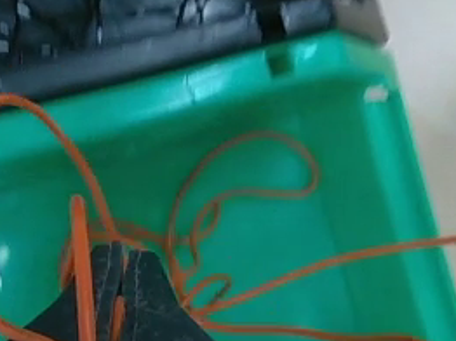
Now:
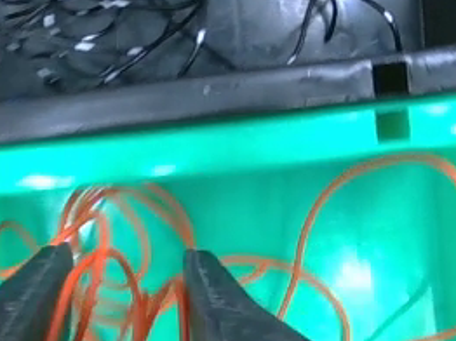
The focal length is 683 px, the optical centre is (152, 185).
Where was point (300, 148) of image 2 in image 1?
[210, 92]
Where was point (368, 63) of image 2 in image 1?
[252, 13]
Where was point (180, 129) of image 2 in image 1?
[106, 90]
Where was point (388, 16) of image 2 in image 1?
hidden
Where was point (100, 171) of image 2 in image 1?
[40, 135]
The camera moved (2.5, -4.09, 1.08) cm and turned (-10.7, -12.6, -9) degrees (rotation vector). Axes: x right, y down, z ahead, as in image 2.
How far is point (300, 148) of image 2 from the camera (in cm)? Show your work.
Same point in image 1: (210, 92)
Lens distortion: small
Corrected for the turn = (210, 92) rotated by (10.7, 12.6, 9) degrees = (399, -27)
Shift in y = -27 - 148 = -175 px
Pixels from centre = -27 - 185 = -212 px
Depth = (focal length · move down - pixels from centre · move ahead) / shift = (683 · (-4.09) - (-212) · 1.08) / (-175) = (-2793.47 - (-228.96)) / (-175) = -2564.51 / (-175) = 14.7 cm
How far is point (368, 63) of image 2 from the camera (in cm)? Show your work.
Same point in image 1: (252, 13)
Lens distortion: small
Corrected for the turn = (252, 13) rotated by (10.7, 12.6, 9) degrees = (467, -114)
Shift in y = -114 - 63 = -177 px
Pixels from centre = -114 - 185 = -299 px
Depth = (focal length · move down - pixels from centre · move ahead) / shift = (683 · (-4.09) - (-299) · 1.08) / (-177) = (-2793.47 - (-322.92)) / (-177) = -2470.55 / (-177) = 14.0 cm
